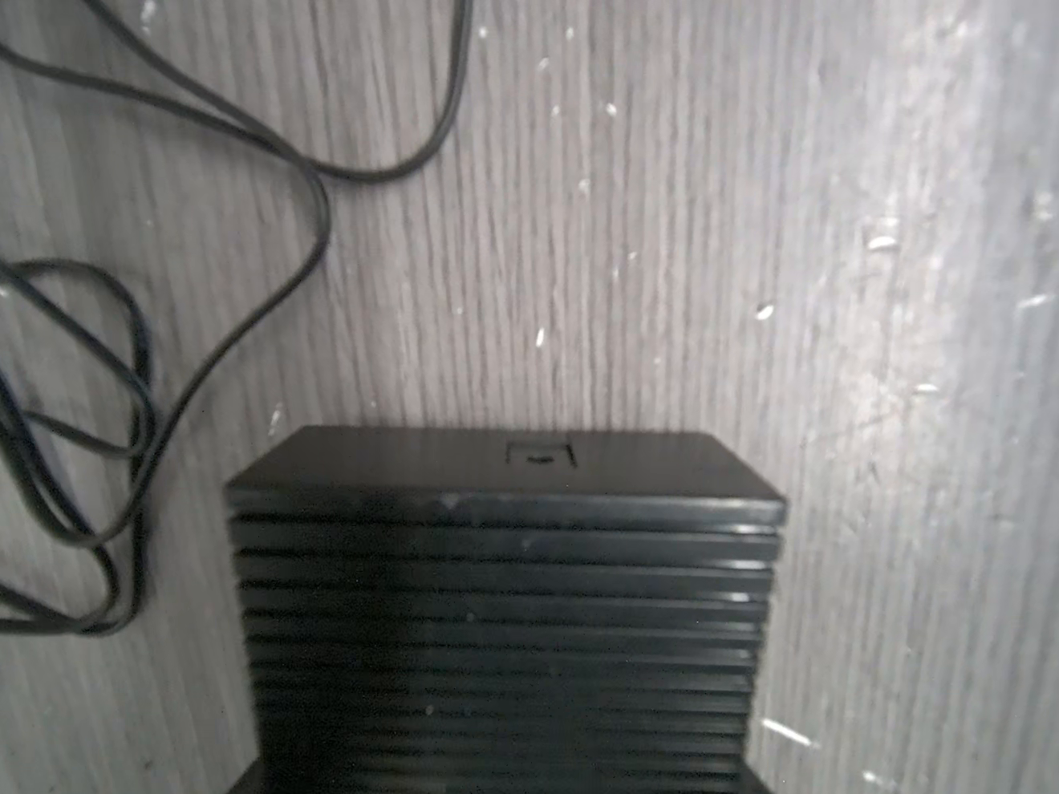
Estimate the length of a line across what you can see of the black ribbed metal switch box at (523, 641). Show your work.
Physical size ≈ 6.4 cm
Edges: (246, 636), (760, 646)
Size in the image = √((760 - 246)² + (646 - 636)²) = 514 px
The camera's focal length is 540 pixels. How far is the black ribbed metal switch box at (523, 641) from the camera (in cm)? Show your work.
Distance from the camera = focal length · physical size / size in the image = 540 · 6.4 / 514 = 6.7 cm
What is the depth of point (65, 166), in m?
0.09
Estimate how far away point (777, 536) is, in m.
0.06
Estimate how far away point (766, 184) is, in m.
0.08
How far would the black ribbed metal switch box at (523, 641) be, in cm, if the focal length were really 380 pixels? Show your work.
Distance from the camera = focal length · physical size / size in the image = 380 · 6.4 / 514 = 4.7 cm
